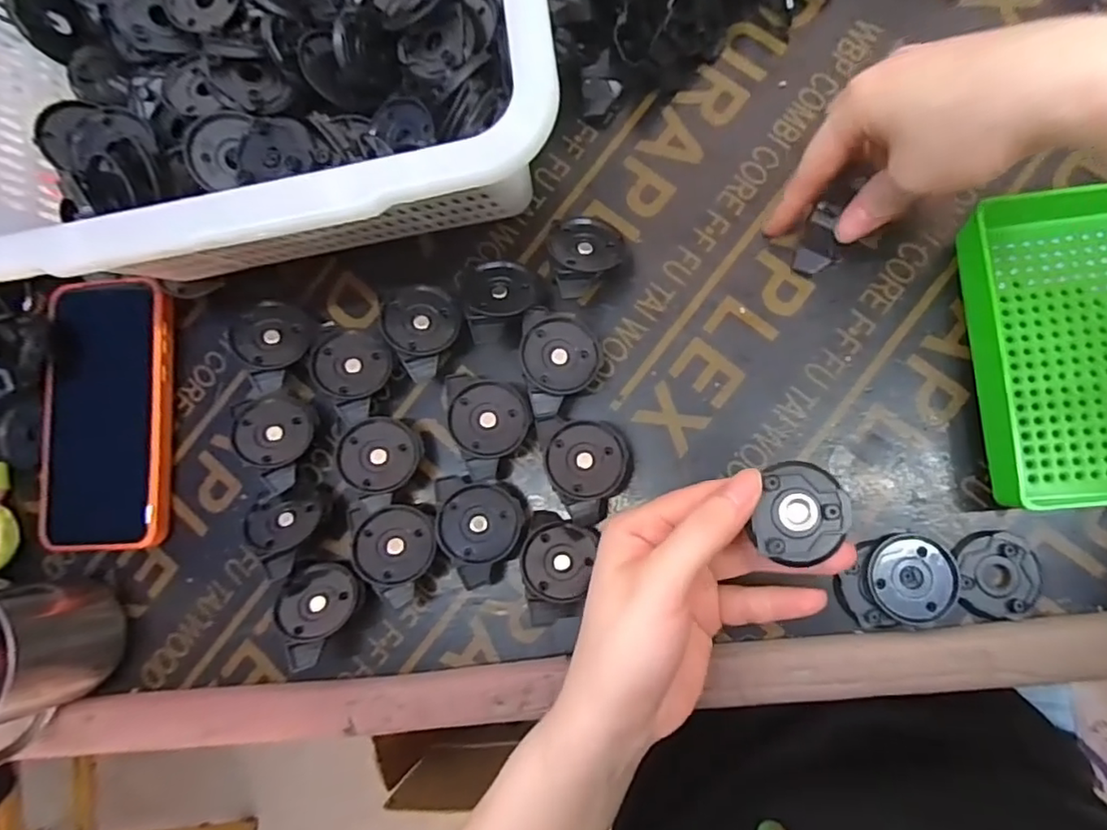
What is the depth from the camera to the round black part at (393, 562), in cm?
32.8
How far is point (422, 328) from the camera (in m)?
0.331
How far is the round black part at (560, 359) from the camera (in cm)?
33.0
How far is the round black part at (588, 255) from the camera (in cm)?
33.1
